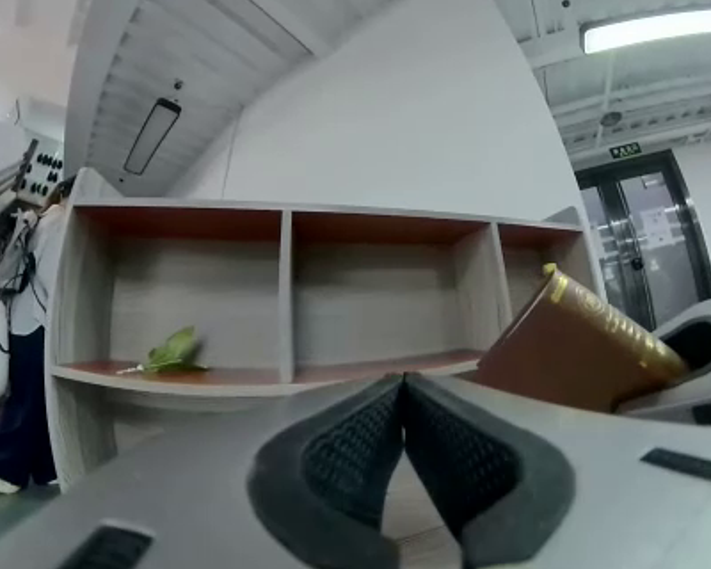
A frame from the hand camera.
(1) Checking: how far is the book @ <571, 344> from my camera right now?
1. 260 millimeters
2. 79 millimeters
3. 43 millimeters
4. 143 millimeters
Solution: 4. 143 millimeters
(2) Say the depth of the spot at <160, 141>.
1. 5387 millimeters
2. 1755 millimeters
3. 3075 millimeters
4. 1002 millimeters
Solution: 2. 1755 millimeters
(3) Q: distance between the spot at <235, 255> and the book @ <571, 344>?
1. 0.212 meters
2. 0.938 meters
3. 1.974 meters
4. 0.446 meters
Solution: 4. 0.446 meters
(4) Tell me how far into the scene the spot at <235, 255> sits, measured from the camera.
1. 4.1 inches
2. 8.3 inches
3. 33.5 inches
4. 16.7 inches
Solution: 4. 16.7 inches
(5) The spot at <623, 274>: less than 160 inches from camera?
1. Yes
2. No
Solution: 1. Yes
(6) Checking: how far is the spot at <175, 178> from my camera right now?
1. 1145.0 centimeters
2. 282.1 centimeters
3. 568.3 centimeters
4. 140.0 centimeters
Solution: 2. 282.1 centimeters
